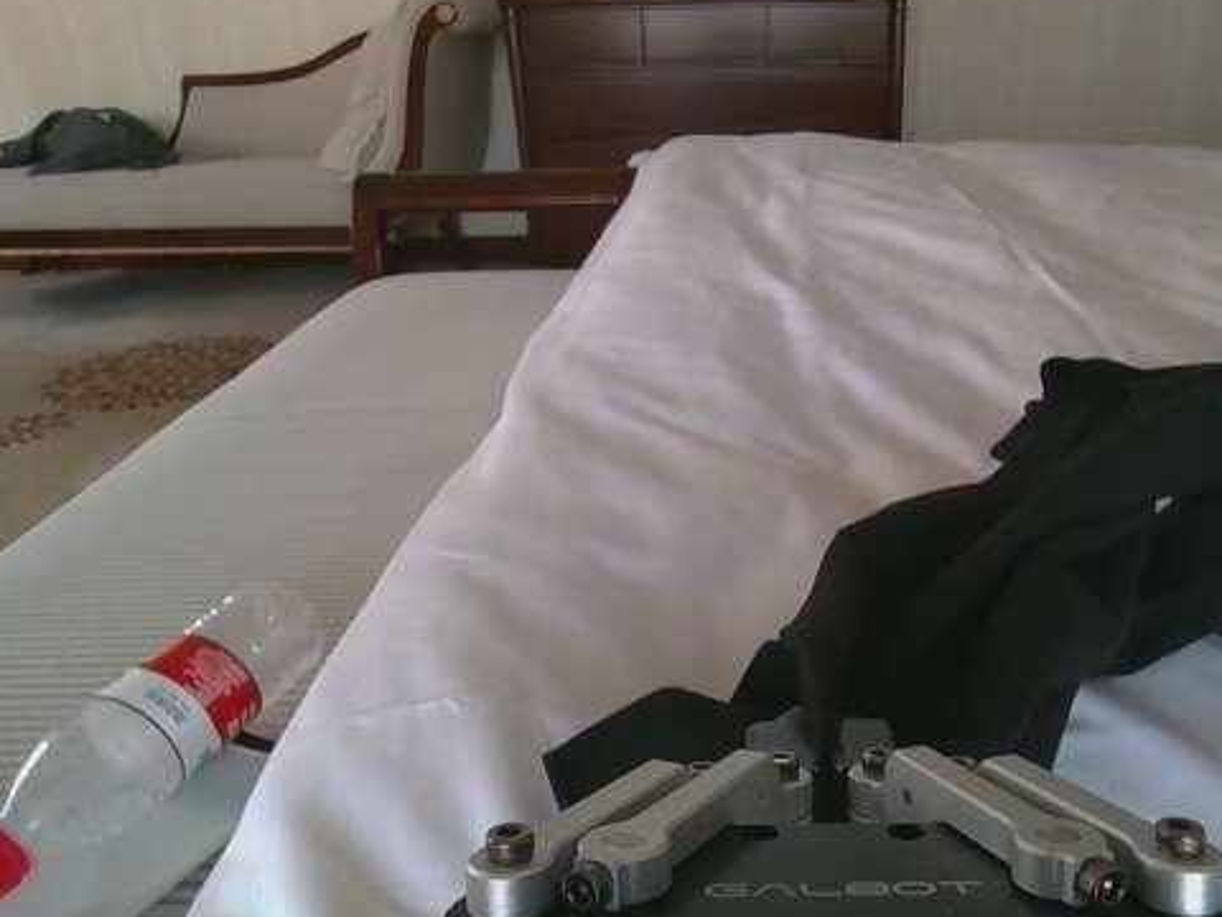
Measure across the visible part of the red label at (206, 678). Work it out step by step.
Physical size: about 5.7 cm
Opposite edges: (172, 647), (251, 719)
Size in the image = sqrt((251 - 172)^2 + (719 - 647)^2) = 107 px
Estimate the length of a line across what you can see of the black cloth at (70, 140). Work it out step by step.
Physical size: about 47.6 cm
Opposite edges: (0, 144), (155, 136)
Size in the image = sqrt((155 - 0)^2 + (144 - 136)^2) = 155 px
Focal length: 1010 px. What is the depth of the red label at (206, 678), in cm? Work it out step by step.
Distance = focal length * physical size / size in the image = 1010 * 5.7 / 107 = 53.8 cm
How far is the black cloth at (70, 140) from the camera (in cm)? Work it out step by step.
Distance = focal length * physical size / size in the image = 1010 * 47.6 / 155 = 310.2 cm
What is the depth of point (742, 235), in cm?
97.4
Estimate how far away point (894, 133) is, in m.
2.982
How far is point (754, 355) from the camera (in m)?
0.634
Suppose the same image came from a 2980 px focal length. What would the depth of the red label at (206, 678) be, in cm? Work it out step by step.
Distance = focal length * physical size / size in the image = 2980 * 5.7 / 107 = 158.7 cm
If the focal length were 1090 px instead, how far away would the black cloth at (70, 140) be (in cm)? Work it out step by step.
Distance = focal length * physical size / size in the image = 1090 * 47.6 / 155 = 334.7 cm
